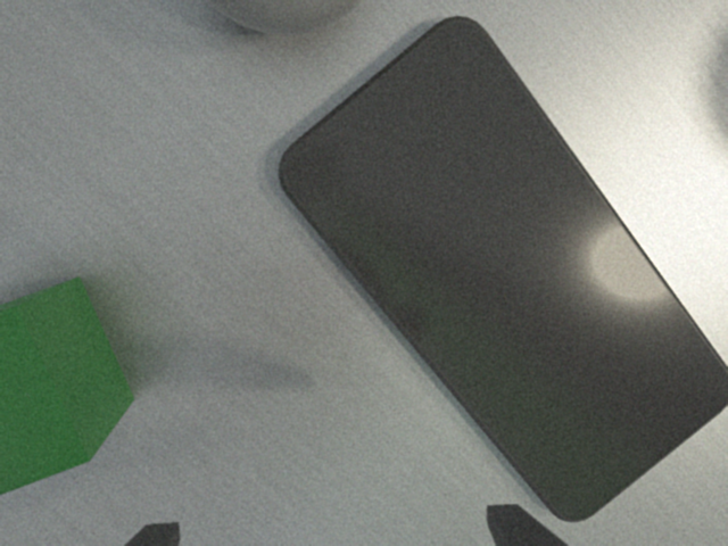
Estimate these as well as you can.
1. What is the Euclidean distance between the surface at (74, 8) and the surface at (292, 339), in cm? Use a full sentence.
The segment joining the surface at (74, 8) and the surface at (292, 339) has a length of 10.7 cm.
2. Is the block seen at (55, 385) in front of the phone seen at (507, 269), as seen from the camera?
Yes
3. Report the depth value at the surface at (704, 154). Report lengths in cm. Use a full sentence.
By my estimate, the surface at (704, 154) is 19.3 cm from the camera.
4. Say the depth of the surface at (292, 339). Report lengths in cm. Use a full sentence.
From the lens, the surface at (292, 339) is about 18.9 cm away.
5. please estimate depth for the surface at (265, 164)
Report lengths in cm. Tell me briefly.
The depth of the surface at (265, 164) is 18.0 cm.
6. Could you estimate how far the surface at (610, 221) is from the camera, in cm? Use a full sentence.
The distance between the lens and the surface at (610, 221) is 18.5 cm.
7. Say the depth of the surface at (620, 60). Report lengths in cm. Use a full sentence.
The picture puts the surface at (620, 60) at a depth of 18.6 cm.
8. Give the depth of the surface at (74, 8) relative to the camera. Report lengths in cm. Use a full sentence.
The surface at (74, 8) lies at roughly 16.9 cm from the camera.
